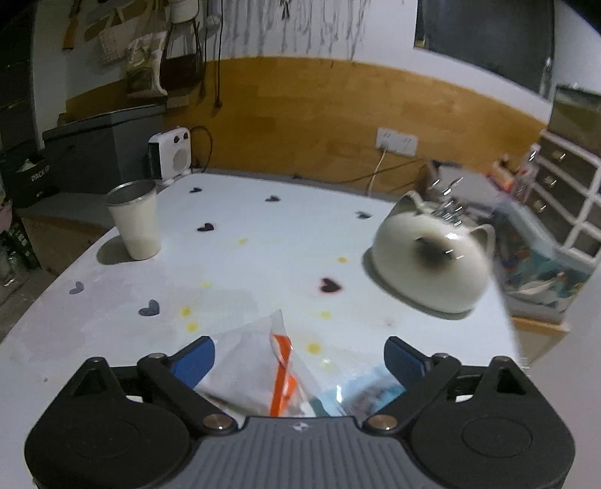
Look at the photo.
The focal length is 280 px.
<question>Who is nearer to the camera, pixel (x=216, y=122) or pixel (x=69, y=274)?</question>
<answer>pixel (x=69, y=274)</answer>
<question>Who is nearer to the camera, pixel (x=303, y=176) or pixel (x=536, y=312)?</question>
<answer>pixel (x=536, y=312)</answer>
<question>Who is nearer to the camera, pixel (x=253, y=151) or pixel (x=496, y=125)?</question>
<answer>pixel (x=496, y=125)</answer>
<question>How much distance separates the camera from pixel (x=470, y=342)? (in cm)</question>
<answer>29.8</answer>
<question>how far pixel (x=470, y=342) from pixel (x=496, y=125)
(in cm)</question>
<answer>103.3</answer>
